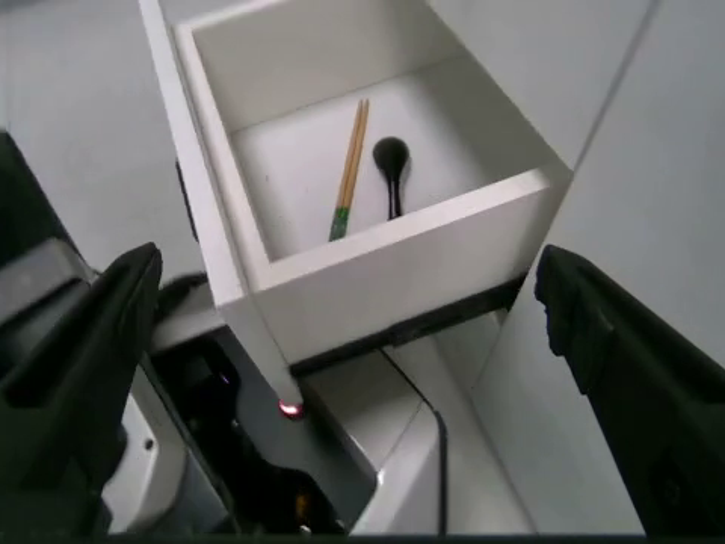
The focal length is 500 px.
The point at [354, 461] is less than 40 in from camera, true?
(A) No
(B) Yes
B
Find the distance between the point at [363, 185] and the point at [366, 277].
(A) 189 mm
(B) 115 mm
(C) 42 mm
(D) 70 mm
A
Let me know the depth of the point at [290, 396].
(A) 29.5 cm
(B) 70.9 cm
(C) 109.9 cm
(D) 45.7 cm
D
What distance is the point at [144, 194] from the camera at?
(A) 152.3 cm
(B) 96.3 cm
B
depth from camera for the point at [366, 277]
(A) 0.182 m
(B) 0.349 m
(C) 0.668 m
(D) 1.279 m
B
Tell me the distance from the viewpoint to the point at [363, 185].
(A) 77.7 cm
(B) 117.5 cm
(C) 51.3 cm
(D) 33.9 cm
C
